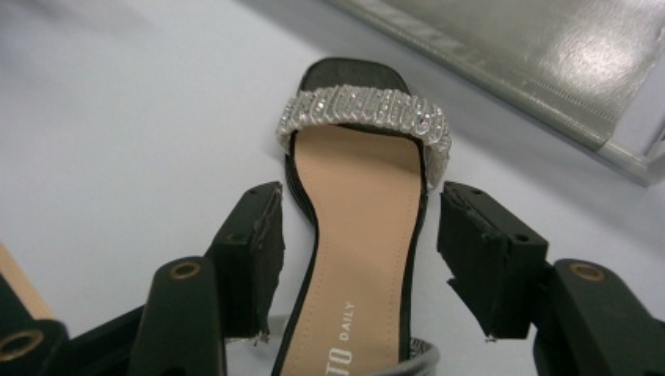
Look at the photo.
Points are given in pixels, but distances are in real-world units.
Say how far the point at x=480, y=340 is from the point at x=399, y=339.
5.8 cm
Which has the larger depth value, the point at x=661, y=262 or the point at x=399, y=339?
the point at x=661, y=262
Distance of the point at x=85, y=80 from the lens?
25.8 cm
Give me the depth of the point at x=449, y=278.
18.9 cm
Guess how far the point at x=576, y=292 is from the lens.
6.0 cm
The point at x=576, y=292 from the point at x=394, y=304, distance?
10.4 cm
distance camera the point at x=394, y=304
15.6 cm
